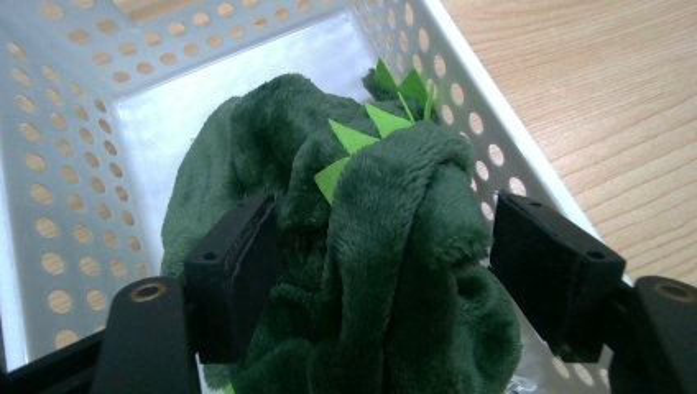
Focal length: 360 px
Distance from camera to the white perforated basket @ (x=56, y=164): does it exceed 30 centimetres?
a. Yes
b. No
b
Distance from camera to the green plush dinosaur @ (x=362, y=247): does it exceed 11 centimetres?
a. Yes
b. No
b
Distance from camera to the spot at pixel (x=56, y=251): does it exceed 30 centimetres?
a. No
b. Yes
a
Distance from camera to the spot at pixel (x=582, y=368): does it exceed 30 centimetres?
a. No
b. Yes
a
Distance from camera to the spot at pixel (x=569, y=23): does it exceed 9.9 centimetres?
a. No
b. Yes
b
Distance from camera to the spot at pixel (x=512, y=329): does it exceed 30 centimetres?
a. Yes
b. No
b
